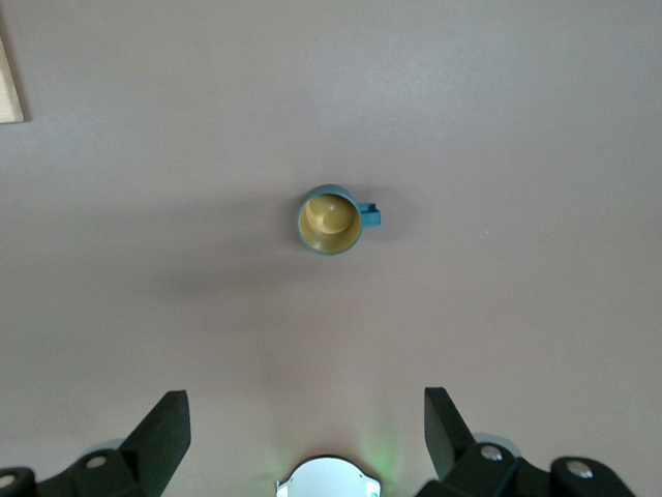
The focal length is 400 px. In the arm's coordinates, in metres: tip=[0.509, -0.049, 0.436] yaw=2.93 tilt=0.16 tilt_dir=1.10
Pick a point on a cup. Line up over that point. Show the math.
Cup: pixel (332, 220)
Spot straight below the gripper: (334, 211)
Offset right in the image ≈ -0.003 m
Offset up in the image ≈ -0.013 m
Image right, in the arm's axes = (cos(yaw), sin(yaw)) = (cos(2.93), sin(2.93)) = (-0.978, 0.210)
Image up, in the arm's axes = (-sin(yaw), cos(yaw)) = (-0.210, -0.978)
Move = offset right · image right + offset up · image up = -0.003 · (-0.978, 0.210) + (-0.013) · (-0.210, -0.978) = (0.006, 0.012) m
Target = tip + move = (0.509, -0.049) + (0.006, 0.012) = (0.515, -0.037) m
Length of the move = √(0.006² + 0.012²) = 0.013 m
Lined up already (within 0.02 m)? 0.013 < 0.02, so yes
